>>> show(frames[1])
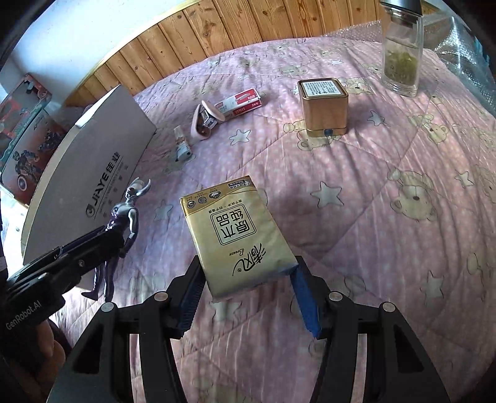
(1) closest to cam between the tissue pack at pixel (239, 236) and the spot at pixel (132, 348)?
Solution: The tissue pack at pixel (239, 236).
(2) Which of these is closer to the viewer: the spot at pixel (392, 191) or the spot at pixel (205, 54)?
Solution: The spot at pixel (392, 191).
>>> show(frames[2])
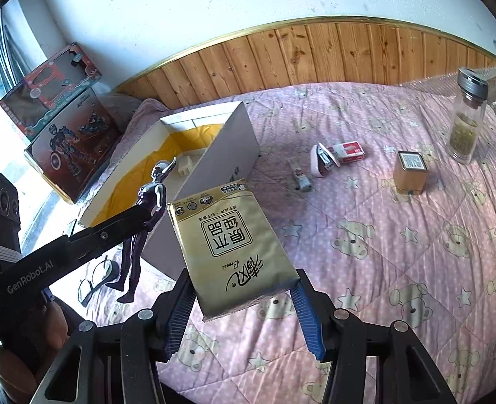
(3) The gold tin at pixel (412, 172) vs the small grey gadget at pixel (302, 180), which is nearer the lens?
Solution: The gold tin.
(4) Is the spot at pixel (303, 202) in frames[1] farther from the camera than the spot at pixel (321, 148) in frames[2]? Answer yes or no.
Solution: No.
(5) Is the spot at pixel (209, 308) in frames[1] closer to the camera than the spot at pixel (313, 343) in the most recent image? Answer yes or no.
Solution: No.
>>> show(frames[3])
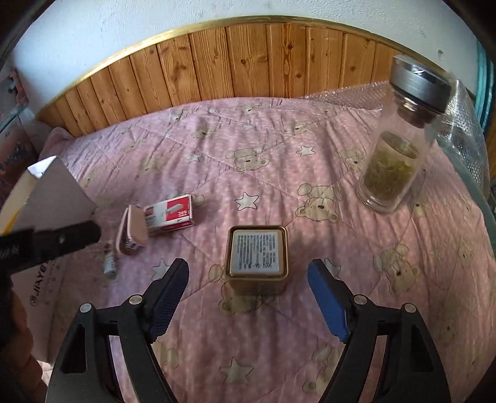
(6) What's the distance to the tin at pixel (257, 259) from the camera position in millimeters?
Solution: 136 millimetres.
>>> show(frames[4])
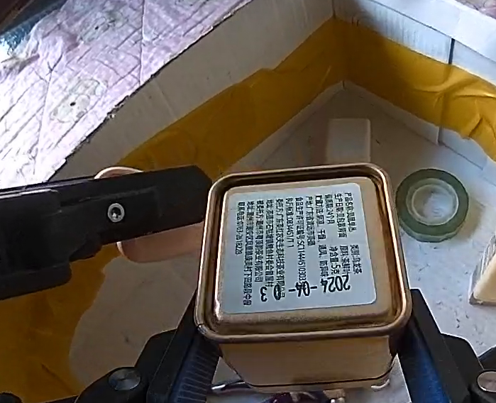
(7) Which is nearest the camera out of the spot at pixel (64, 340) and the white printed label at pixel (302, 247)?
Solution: The white printed label at pixel (302, 247).
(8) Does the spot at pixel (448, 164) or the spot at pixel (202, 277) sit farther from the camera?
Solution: The spot at pixel (448, 164).
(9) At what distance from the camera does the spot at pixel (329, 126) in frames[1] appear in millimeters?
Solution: 170 millimetres.
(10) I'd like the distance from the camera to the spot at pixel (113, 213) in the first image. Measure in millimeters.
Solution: 119 millimetres.
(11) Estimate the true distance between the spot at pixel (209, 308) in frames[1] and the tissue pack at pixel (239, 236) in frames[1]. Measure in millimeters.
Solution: 78 millimetres.
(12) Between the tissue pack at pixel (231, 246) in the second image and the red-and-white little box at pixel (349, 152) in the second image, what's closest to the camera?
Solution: The tissue pack.
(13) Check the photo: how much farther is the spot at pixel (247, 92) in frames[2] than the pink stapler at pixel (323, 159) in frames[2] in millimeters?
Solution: 357 millimetres.
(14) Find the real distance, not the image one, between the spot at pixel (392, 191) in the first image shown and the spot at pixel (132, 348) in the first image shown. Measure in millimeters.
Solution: 303 millimetres.
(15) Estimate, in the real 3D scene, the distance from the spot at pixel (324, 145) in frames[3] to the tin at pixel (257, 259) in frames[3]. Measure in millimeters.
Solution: 240 millimetres.
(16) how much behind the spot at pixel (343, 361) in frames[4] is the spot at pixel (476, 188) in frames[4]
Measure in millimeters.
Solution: 161 millimetres.
